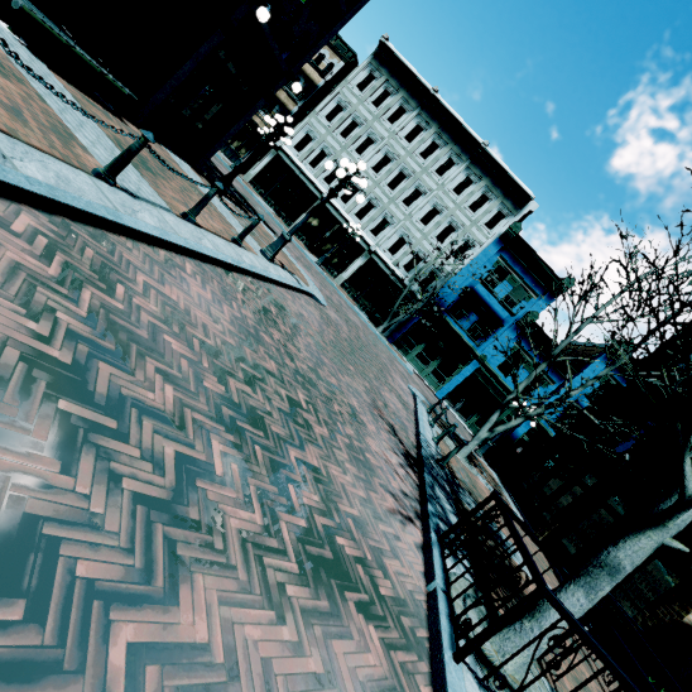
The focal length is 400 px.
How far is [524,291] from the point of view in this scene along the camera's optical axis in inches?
1037

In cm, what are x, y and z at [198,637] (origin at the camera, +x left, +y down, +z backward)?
(71, 142, -206)

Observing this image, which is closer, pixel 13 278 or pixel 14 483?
pixel 14 483

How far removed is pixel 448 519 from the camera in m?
6.73

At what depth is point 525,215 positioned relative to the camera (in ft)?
91.1

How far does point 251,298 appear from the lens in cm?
747

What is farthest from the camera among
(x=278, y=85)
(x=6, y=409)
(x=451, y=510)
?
(x=278, y=85)

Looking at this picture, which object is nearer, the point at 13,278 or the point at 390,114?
the point at 13,278

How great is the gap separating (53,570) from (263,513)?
1549 millimetres

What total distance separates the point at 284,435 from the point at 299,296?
8.03 metres

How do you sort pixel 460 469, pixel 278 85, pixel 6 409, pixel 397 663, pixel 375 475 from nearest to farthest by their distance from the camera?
1. pixel 6 409
2. pixel 397 663
3. pixel 375 475
4. pixel 460 469
5. pixel 278 85

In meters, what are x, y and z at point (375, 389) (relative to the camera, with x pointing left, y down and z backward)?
(-0.83, 1.16, -10.93)

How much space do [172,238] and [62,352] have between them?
3.46m

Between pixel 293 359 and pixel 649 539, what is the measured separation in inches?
203

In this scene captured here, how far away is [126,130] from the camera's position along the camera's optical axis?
8713mm

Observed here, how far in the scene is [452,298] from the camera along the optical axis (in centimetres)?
2697

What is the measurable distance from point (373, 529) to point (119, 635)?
309cm

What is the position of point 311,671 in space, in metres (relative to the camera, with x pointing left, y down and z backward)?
(0.20, 1.91, -2.45)

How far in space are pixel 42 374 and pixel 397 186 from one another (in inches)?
1107

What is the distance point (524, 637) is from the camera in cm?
428

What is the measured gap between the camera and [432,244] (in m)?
27.3

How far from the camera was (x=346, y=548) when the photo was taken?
12.4 ft

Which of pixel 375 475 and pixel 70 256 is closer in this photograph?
pixel 70 256
